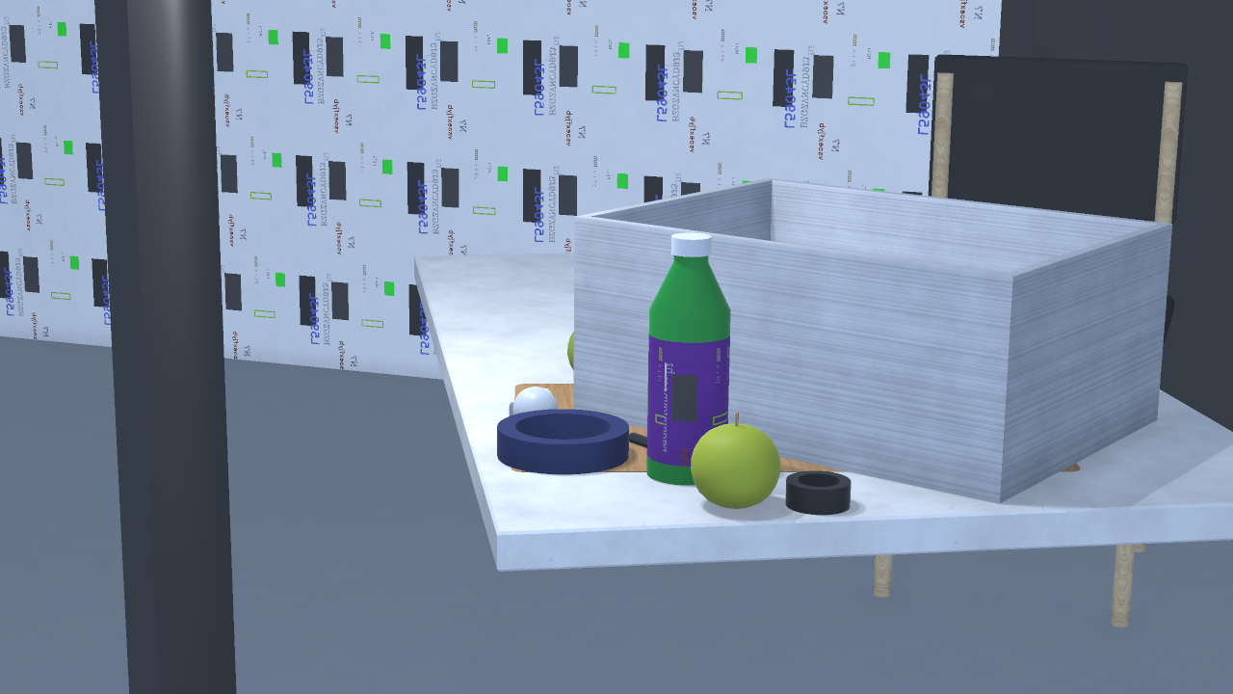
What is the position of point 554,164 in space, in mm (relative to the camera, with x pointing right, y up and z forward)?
(-139, 409, 4321)

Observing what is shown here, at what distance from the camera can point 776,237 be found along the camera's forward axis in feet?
6.040

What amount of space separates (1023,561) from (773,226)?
1.659 m

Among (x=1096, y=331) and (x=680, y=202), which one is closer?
(x=1096, y=331)

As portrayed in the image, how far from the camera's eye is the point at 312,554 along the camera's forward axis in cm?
332.2

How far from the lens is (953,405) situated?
142.6 cm

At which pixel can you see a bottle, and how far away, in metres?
(686,360), 1.429 metres

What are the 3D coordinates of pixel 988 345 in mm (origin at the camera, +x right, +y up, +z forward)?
(270, 1, 1399)

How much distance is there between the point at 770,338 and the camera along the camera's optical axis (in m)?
1.514

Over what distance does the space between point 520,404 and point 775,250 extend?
0.250 meters

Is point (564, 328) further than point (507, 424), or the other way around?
point (564, 328)

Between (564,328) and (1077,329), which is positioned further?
(564,328)

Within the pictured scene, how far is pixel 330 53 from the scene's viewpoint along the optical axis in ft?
14.576

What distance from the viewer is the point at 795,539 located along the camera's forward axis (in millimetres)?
1378

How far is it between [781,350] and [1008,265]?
0.297 m

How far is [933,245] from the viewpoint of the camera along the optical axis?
1740 mm

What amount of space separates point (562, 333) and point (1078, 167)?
1.604 metres

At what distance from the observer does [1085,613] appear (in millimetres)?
3088
